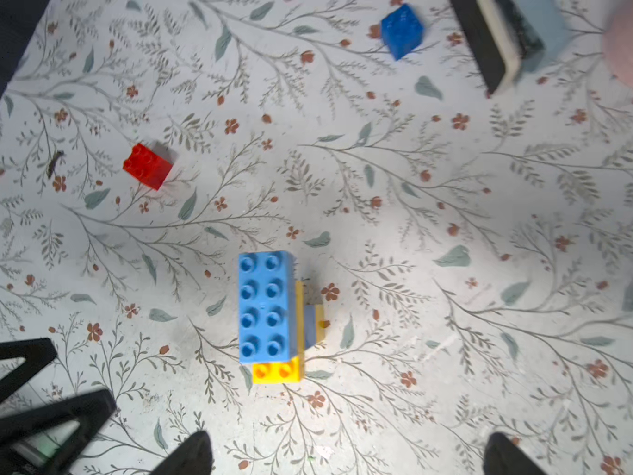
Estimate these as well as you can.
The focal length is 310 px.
> Looking at the blue studded plastic brick at pixel column 267, row 287, how wide is it (m)? Answer in a sentence.
Edge to edge, the blue studded plastic brick at pixel column 267, row 287 spans 0.035 metres.
> Quick one: depth of the blue studded plastic brick at pixel column 267, row 287 (m)? Answer in a sentence.
Relative to the camera, the blue studded plastic brick at pixel column 267, row 287 sits at a depth of 0.192 metres.
